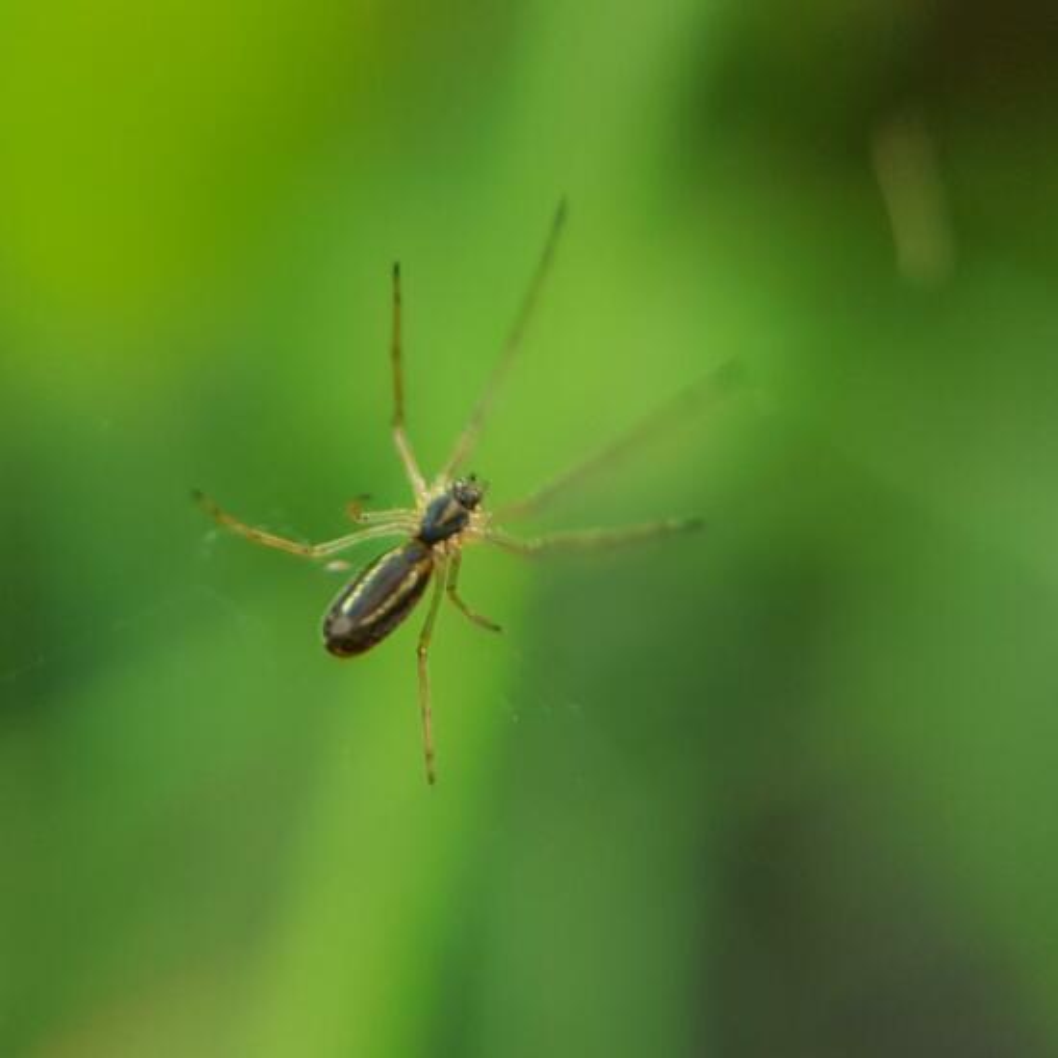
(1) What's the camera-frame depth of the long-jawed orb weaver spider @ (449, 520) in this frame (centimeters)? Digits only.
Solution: 6.2
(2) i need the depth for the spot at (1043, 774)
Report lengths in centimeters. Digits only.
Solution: 6.5
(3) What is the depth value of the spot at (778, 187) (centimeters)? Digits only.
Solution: 7.1
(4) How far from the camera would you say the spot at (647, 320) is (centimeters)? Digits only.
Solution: 7.0
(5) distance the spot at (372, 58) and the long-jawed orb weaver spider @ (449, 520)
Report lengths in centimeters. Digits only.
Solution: 1.6
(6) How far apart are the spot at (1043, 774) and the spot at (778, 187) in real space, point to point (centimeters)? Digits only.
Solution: 2.0
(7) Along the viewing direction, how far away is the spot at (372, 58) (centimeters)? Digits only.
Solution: 6.8
